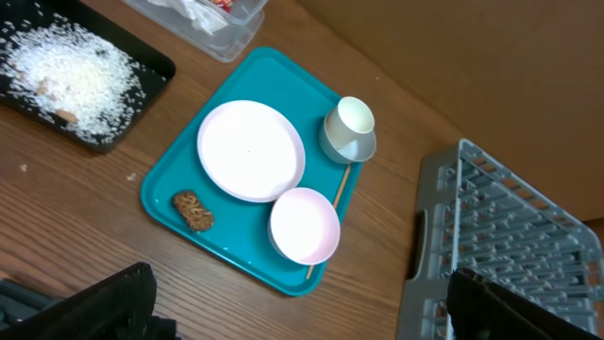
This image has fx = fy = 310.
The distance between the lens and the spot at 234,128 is 0.520 metres.
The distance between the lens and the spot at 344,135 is 0.551 metres.
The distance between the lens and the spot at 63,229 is 0.371 metres.
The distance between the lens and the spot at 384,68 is 0.797 metres.
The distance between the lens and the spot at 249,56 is 0.588 metres.
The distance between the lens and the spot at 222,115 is 0.508 metres.
